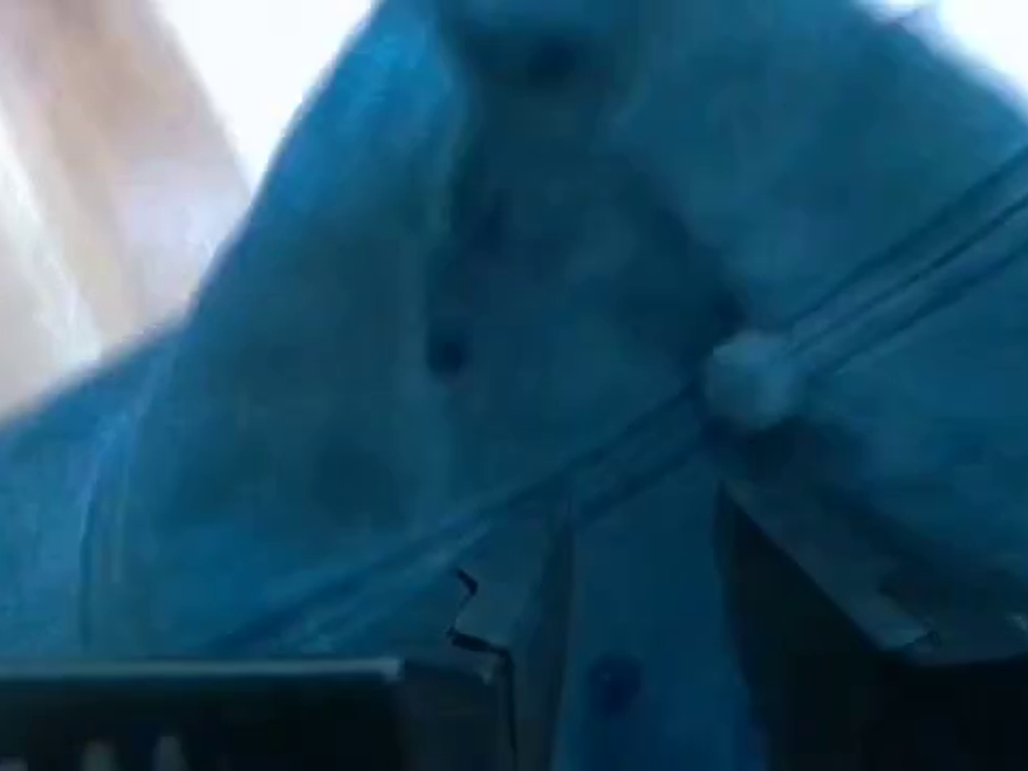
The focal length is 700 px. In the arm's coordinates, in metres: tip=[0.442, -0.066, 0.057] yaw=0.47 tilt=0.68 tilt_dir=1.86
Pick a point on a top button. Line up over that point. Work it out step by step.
Top button: at (752, 378)
Where the gripper would land: (636, 510)
Error right in the image ≈ 0.017 m
Error up in the image ≈ 0.020 m
Image right, in the arm's axes = (cos(yaw), sin(yaw)) = (cos(0.47), sin(0.47)) = (0.892, 0.453)
Image up, in the arm's axes = (-sin(yaw), cos(yaw)) = (-0.453, 0.892)
Move = error right × image right + error up × image up = 0.017 × (0.892, 0.453) + 0.020 × (-0.453, 0.892) = (0.006, 0.026) m
Target = tip + move = (0.442, -0.066) + (0.006, 0.026) = (0.448, -0.040) m
Distance to move = √(0.006² + 0.026²) = 0.027 m
Lined up before the move (within 0.02 m)? 0.027 ≥ 0.02, so no
